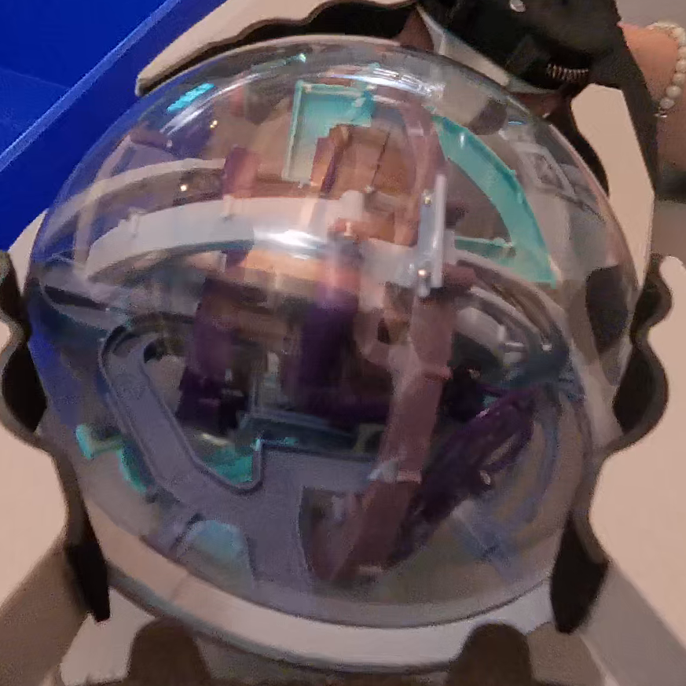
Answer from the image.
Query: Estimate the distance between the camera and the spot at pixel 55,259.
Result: 4.6 inches
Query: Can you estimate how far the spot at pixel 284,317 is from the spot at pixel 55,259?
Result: 1.8 inches
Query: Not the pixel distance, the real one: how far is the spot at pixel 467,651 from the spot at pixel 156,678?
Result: 1.1 inches
